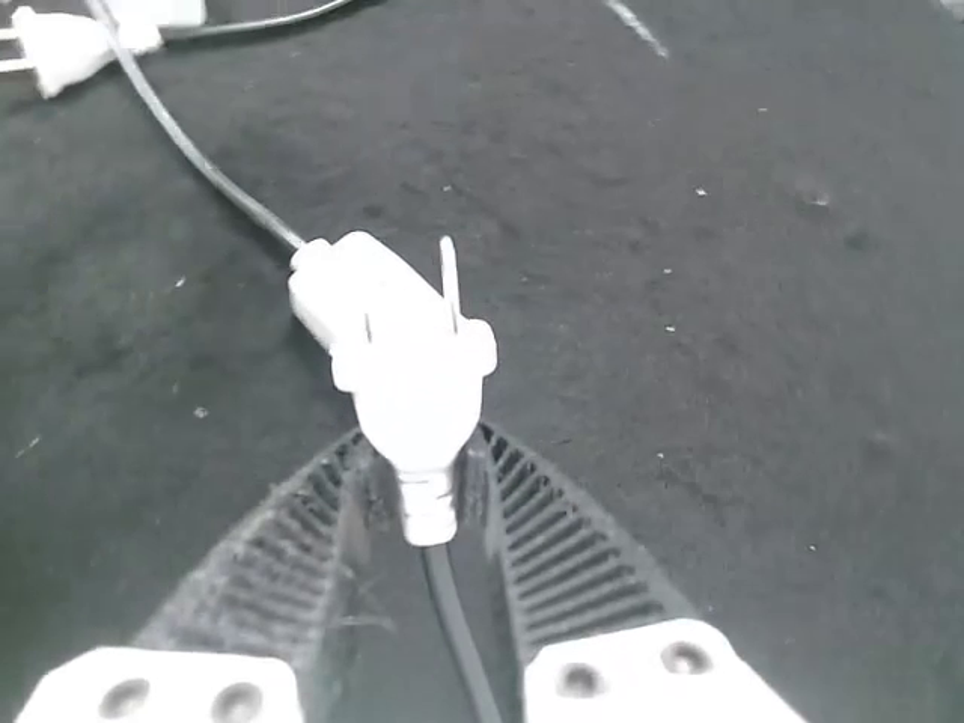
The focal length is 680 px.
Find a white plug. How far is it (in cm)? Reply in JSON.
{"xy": [413, 362], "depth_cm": 11.4}
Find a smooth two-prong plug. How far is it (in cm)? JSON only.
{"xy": [65, 48], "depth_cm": 20.7}
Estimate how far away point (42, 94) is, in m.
0.211
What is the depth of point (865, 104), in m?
0.304
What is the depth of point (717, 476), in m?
0.220
